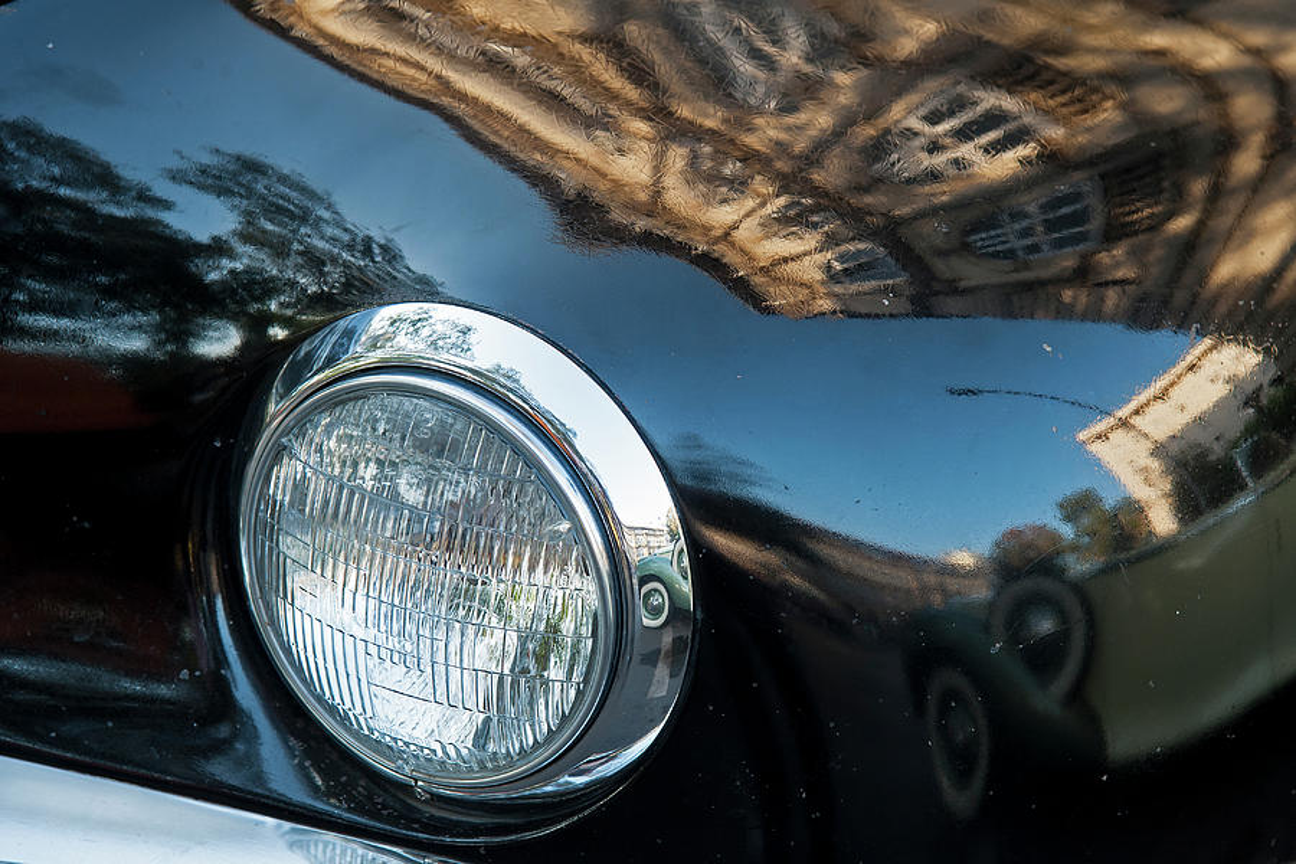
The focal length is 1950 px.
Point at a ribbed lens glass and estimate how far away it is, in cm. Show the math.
Location: (422, 585)
Endpoints: (307, 403), (537, 763)
Apparent span = √((537 − 307)² + (763 − 403)²) = 427 px
Physical span ≈ 16.6 cm
Distance from the camera = focal length × physical span ÷ apparent span = 1950 × 16.6 ÷ 427 = 75.8 cm
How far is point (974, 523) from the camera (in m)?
0.730
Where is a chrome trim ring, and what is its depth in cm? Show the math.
Location: (581, 458)
Endpoints: (412, 303), (663, 726)
Apparent span = √((663 − 412)² + (726 − 303)²) = 492 px
Physical span ≈ 18.7 cm
Distance from the camera = focal length × physical span ÷ apparent span = 1950 × 18.7 ÷ 492 = 74.1 cm
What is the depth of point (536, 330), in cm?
75.0
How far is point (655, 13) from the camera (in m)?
0.826
